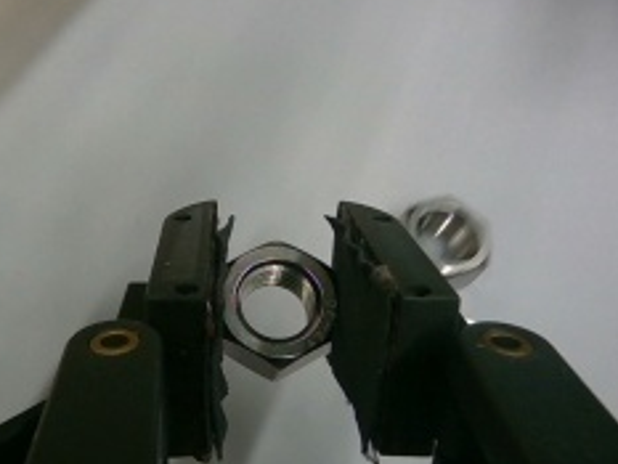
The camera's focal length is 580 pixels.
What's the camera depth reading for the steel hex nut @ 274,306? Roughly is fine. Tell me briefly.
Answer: About 13 cm from the camera.
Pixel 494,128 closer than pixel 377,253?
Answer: No.
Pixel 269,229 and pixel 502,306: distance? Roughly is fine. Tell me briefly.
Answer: Looks like 6 cm.
